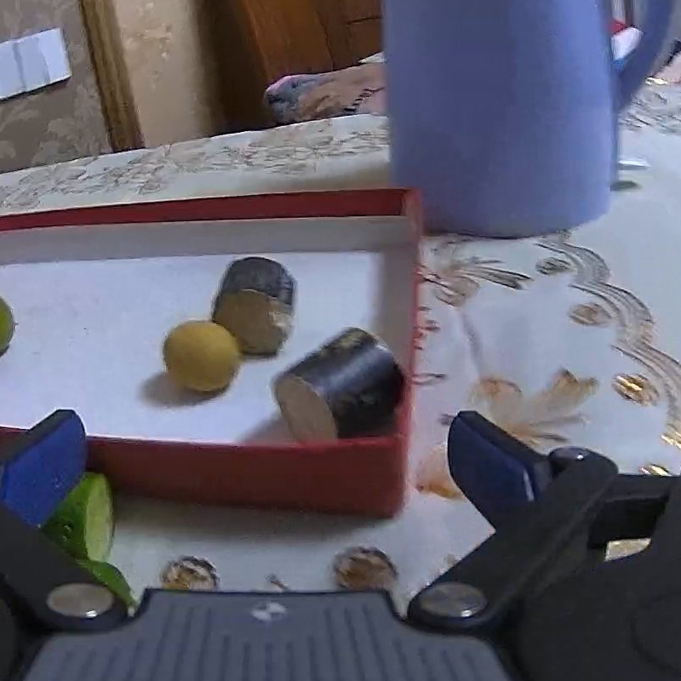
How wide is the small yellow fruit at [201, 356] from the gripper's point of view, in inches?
Around 1.2 in.
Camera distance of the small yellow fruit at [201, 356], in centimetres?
Around 24.5 cm.
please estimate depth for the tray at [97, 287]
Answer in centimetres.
Around 36.1 cm.
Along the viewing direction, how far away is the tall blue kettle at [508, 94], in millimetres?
Around 320 mm.
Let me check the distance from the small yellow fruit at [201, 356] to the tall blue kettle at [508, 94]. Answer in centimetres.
Around 21.6 cm.
